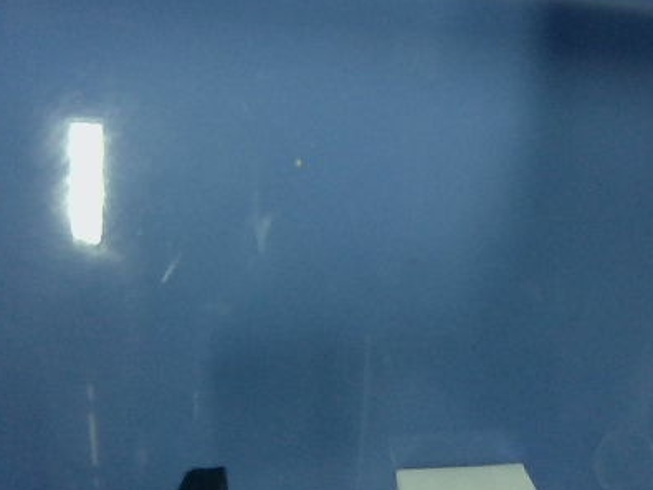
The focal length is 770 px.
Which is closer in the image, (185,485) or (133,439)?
(185,485)

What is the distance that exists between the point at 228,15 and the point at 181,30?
1.1 centimetres

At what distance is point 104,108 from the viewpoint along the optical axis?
172mm

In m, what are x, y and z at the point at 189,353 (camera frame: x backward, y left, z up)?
(-0.183, 0.032, -0.025)

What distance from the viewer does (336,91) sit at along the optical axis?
172 mm

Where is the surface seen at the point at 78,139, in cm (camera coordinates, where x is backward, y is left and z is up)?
(-17.3, 5.5, 2.3)

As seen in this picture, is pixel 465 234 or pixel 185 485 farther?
pixel 465 234

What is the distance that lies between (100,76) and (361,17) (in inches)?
2.31

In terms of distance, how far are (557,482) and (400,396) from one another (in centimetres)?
4.6

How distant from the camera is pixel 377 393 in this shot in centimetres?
18.6

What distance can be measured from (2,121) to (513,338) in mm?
126

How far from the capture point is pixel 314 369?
18.4cm

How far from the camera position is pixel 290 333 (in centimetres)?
18.3

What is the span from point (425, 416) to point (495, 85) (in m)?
0.08

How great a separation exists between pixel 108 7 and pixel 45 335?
7.5cm

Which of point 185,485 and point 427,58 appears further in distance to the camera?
point 427,58

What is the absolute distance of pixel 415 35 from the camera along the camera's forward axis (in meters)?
0.17

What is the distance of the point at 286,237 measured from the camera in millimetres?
178

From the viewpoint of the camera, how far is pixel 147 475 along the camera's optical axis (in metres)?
0.19

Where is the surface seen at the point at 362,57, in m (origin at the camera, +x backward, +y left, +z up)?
(-0.170, -0.008, 0.042)

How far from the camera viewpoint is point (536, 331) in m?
0.18
